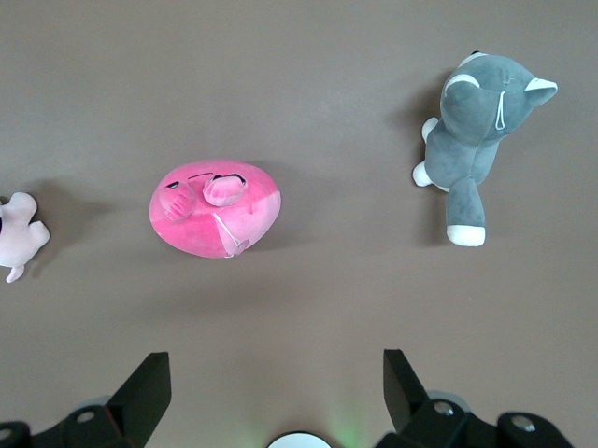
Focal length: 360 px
[INFO] the pink toy at pixel [212, 207] measured width: 0.181 meters
[INFO] measured depth of the pink toy at pixel [212, 207]: 0.459 meters
